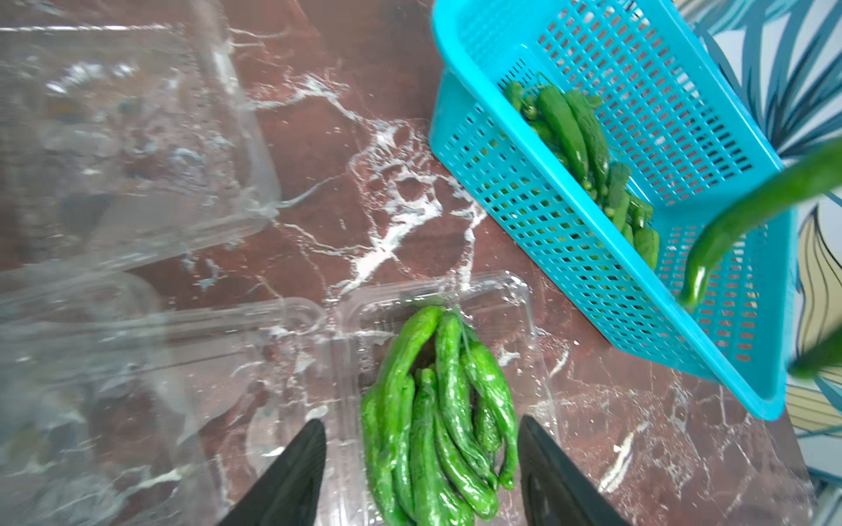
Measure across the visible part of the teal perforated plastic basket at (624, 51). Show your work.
Physical span ≈ 25.3 cm
Edge pixels: (542, 268), (732, 93)
Apparent span = sqrt((732 - 542)^2 + (268 - 93)^2) = 258 px
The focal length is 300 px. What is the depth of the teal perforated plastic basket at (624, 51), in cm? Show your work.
Distance from the camera = focal length * physical span / apparent span = 300 * 25.3 / 258 = 29.4 cm
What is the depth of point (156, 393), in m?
0.163
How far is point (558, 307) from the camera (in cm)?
28.9
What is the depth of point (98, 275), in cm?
16.4
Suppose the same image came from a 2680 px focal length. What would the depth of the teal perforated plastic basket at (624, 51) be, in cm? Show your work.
Distance from the camera = focal length * physical span / apparent span = 2680 * 25.3 / 258 = 262.8 cm
